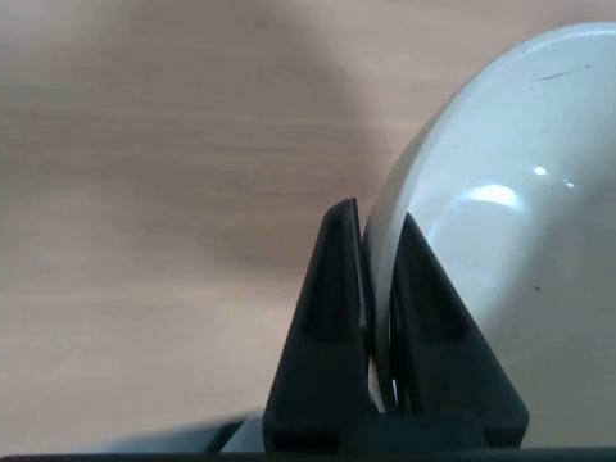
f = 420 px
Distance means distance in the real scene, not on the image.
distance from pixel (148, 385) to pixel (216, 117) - 142 millimetres
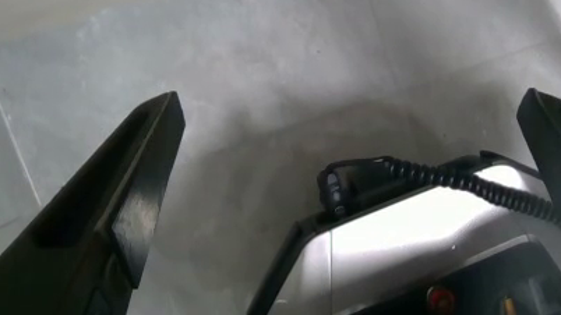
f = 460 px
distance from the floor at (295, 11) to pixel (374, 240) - 377 millimetres
